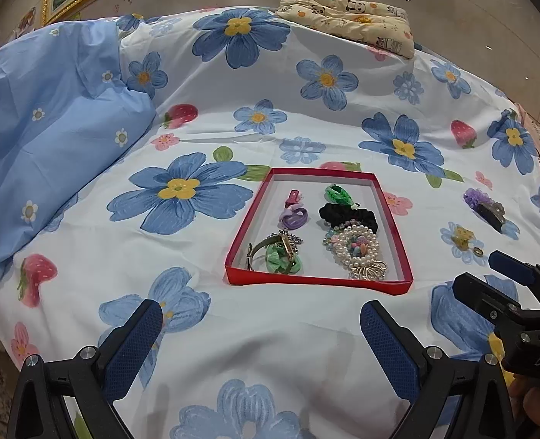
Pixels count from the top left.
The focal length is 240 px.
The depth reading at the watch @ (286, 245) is 0.28m.
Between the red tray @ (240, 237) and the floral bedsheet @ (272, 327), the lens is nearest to the floral bedsheet.
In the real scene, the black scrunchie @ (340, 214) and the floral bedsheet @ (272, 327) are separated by 0.23m, point to point.
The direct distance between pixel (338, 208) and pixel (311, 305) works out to 0.20m.
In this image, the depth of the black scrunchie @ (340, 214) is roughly 0.35m.
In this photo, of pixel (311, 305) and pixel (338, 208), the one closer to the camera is pixel (311, 305).
